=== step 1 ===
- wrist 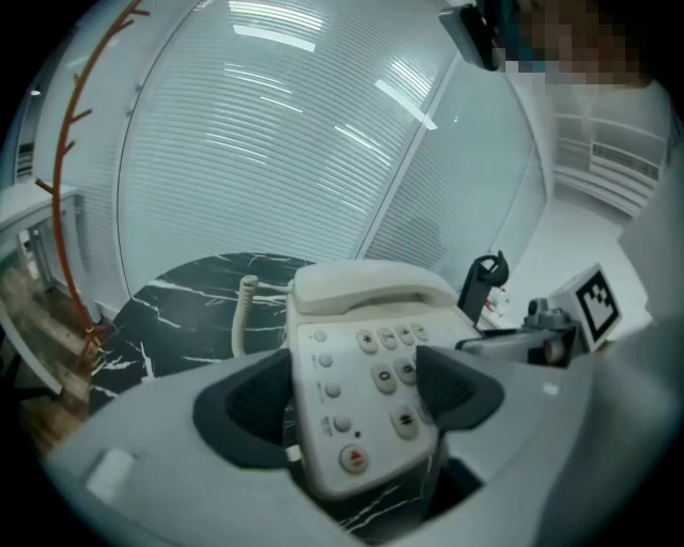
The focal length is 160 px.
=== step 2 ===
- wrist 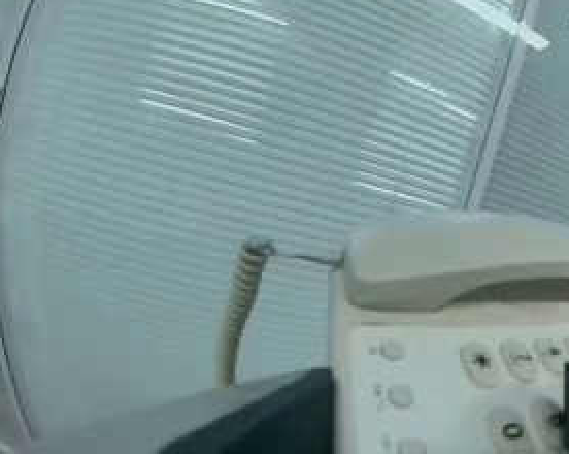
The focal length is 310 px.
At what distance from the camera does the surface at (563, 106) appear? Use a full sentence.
The depth at the surface at (563, 106) is 479 mm.
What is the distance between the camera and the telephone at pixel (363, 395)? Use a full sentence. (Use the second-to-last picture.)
From where the picture was taken, the telephone at pixel (363, 395) is about 73 mm away.
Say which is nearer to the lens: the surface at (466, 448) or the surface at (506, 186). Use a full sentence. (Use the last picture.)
The surface at (466, 448) and the surface at (506, 186) differ in depth, and the closer of them is the surface at (466, 448).
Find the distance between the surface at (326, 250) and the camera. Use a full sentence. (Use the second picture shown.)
The distance from the camera to the surface at (326, 250) is 607 mm.
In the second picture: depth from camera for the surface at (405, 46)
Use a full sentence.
The distance between the camera and the surface at (405, 46) comes out to 500 mm.
